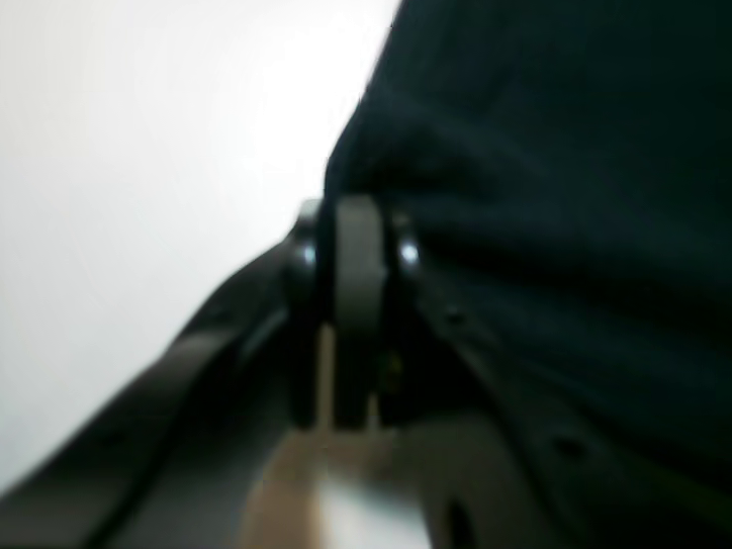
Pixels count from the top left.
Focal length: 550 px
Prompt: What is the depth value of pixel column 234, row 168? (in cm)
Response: 17.6

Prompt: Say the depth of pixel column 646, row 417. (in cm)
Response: 15.1

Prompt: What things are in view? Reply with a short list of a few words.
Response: Dark cloth, black gripper, white surface

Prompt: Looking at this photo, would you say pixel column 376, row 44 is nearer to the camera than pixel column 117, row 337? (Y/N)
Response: N

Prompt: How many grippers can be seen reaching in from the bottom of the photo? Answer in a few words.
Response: One

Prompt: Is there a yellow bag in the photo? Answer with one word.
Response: No

